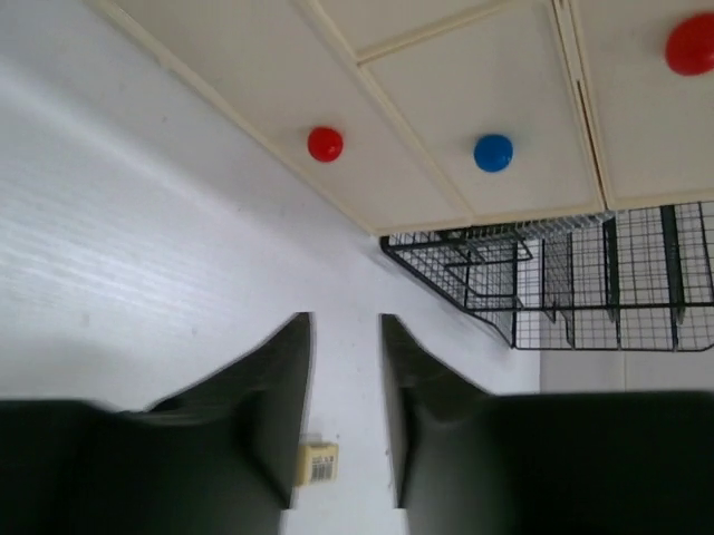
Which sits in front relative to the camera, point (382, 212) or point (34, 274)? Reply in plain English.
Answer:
Comparing point (382, 212) and point (34, 274), the smaller distance from the camera belongs to point (34, 274).
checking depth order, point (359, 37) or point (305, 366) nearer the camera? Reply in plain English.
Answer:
For point (359, 37) versus point (305, 366), closer to the camera is point (305, 366).
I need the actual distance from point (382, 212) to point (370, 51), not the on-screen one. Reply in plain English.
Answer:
A string stretched from point (382, 212) to point (370, 51) would measure 139 mm.
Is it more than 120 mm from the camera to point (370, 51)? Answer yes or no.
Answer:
Yes.
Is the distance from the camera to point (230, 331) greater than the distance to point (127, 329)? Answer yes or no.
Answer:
Yes.
